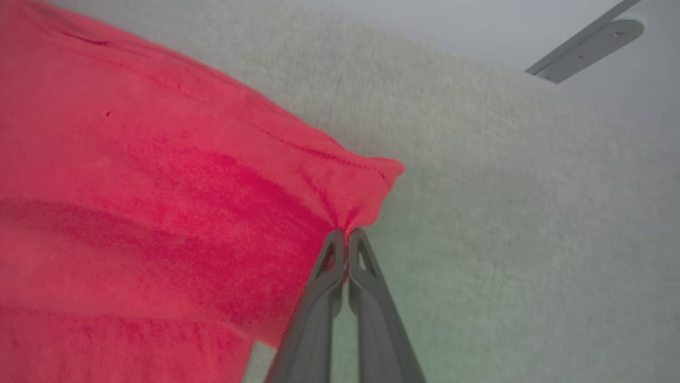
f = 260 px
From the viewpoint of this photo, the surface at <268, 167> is 14 centimeters away.
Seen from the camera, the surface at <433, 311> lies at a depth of 15 centimeters.
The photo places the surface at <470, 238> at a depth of 17 centimeters.
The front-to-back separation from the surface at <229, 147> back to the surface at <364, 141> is 2 centimeters.
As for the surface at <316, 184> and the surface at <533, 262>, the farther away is the surface at <533, 262>.
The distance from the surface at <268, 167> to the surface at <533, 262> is 18 centimeters.
